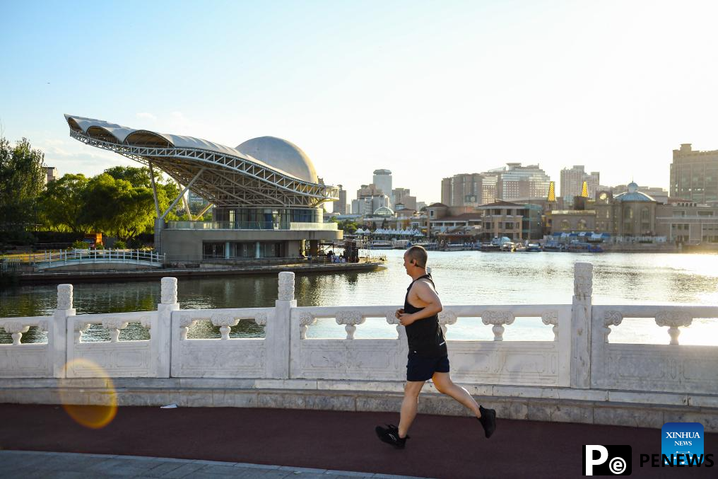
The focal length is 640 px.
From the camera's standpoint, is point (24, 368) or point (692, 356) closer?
point (692, 356)

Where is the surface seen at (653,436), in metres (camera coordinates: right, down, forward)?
(2.70, 1.81, 5.90)

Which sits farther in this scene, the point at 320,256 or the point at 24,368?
the point at 320,256

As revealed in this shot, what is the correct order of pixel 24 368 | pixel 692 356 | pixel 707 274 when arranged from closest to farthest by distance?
pixel 692 356 < pixel 24 368 < pixel 707 274

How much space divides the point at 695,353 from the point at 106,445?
5.73 meters

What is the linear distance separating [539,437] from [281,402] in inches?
110

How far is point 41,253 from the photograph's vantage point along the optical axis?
56.7 meters

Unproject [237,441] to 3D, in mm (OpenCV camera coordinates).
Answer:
(-1140, 1895, 6047)

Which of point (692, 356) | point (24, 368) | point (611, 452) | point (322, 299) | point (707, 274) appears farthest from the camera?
point (707, 274)

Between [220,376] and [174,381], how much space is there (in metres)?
0.56

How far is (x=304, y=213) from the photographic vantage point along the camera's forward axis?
2689 inches

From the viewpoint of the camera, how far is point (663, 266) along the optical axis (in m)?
79.4

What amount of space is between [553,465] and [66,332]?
5.84 m

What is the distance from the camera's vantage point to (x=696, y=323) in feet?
93.5

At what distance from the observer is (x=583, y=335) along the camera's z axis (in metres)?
6.54

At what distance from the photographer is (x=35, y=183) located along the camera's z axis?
47.4 meters

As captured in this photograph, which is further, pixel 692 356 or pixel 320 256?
pixel 320 256

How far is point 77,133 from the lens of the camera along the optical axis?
54250 mm

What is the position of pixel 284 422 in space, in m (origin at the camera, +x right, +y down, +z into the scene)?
(-0.77, 1.89, 6.63)

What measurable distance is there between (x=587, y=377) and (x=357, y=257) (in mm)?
61162

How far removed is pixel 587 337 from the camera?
6.54 m

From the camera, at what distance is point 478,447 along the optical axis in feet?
18.6

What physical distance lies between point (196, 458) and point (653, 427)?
14.0ft
